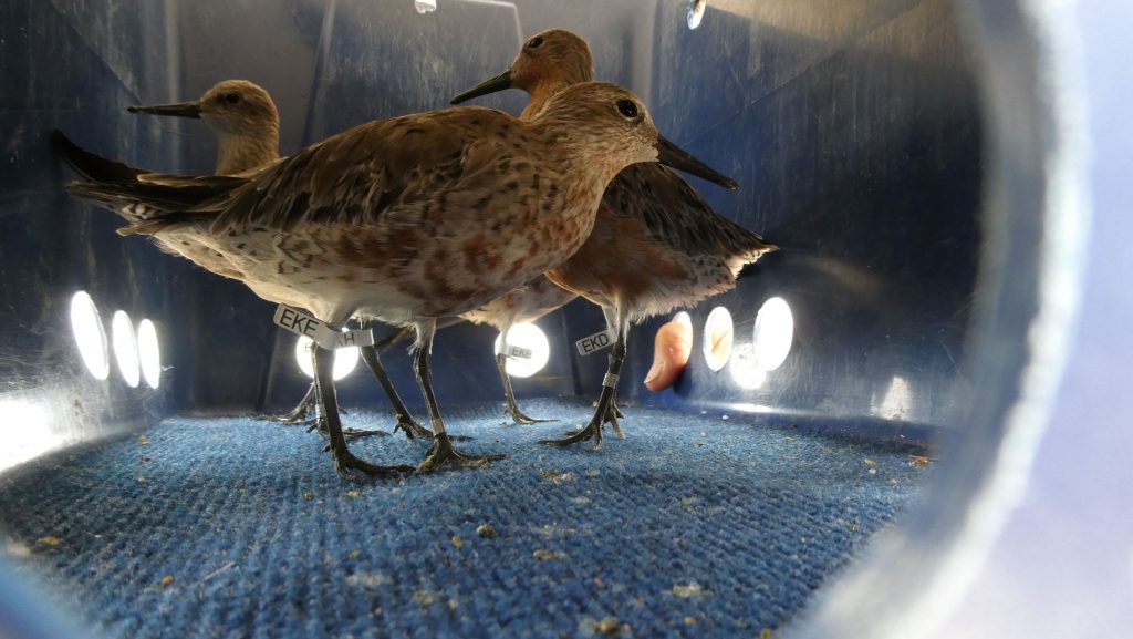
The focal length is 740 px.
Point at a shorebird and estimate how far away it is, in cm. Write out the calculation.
Position in the image: (411, 218)
Edge pixels: (121, 232), (733, 182)
Size in the image = √((733 − 121)² + (232 − 182)²) = 614 px
Physical size ≈ 22.0 cm
Depth = focal length × physical size / size in the image = 740 × 22.0 / 614 = 26.5 cm
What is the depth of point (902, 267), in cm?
29.5
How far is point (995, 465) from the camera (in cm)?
14.0
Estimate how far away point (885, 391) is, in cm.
30.5
